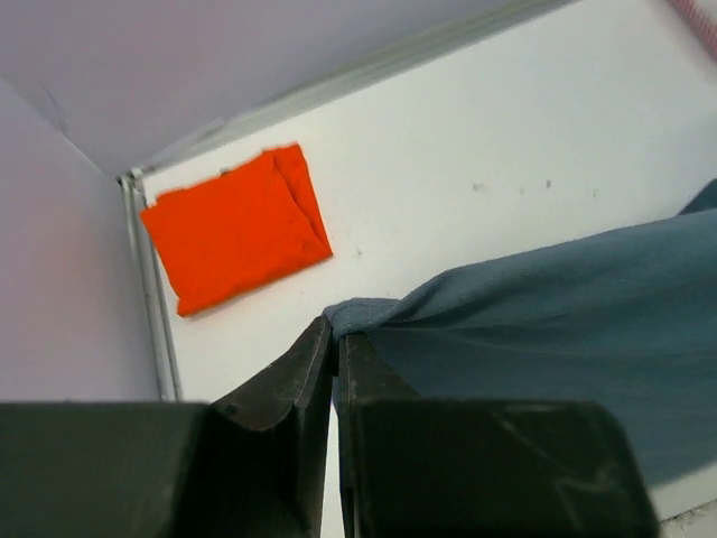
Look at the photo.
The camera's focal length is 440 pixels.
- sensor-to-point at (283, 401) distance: 78 millimetres
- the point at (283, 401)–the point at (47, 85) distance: 716 millimetres
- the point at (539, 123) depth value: 640 millimetres
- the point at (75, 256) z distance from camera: 581 millimetres
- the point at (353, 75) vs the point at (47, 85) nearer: The point at (47, 85)
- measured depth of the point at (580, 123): 628 millimetres
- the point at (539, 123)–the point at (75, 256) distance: 678 millimetres
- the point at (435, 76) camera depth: 708 millimetres
